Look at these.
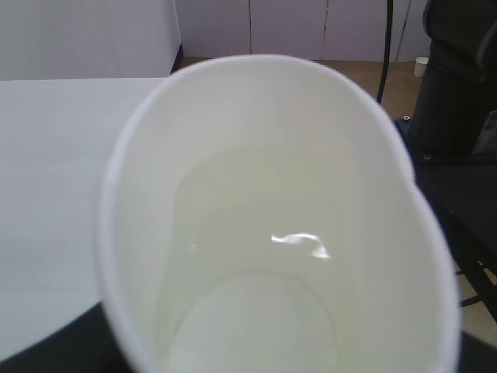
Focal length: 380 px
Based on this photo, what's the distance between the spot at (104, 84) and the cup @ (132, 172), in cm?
51.7 centimeters
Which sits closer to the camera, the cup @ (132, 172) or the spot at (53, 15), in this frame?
The cup @ (132, 172)
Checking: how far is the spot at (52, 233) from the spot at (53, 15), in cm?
75.7 centimeters
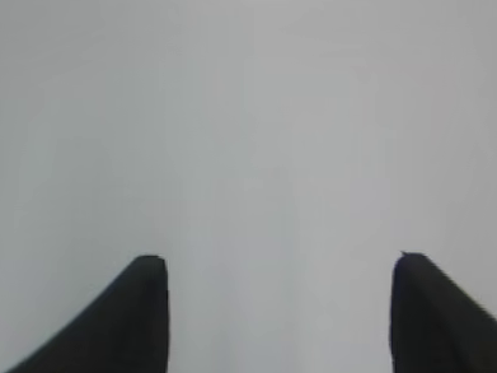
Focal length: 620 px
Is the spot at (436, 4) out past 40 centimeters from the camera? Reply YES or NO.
YES
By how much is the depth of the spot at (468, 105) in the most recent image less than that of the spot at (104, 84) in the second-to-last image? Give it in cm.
13.1 centimeters
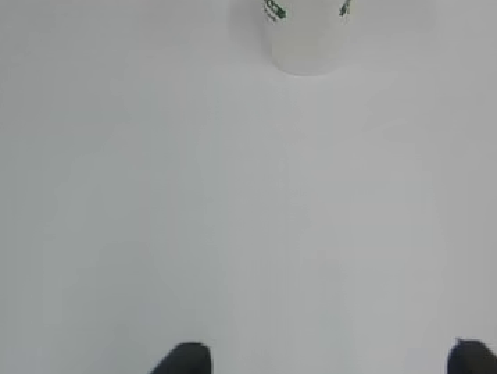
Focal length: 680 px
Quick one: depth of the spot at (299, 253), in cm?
41.4 centimeters
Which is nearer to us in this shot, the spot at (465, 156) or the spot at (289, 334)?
The spot at (289, 334)
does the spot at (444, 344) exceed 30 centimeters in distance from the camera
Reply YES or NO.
YES
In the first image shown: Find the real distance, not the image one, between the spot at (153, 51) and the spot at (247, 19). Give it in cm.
70.4 centimeters
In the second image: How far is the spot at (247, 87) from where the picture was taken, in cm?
44.7 centimeters
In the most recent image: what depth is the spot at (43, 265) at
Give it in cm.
42.1 centimeters
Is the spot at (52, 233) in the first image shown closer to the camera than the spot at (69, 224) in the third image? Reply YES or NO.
YES
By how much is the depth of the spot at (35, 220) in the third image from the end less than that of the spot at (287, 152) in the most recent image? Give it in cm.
9.5 centimeters
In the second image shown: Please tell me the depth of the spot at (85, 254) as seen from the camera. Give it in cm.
37.8 centimeters
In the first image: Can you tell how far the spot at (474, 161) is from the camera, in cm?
40.7 centimeters
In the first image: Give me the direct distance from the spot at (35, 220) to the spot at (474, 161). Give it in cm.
45.0 centimeters
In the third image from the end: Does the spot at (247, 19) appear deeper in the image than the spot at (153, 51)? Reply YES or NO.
YES
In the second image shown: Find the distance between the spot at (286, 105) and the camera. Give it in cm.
43.8 centimeters
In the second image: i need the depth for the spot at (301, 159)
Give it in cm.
41.3 centimeters
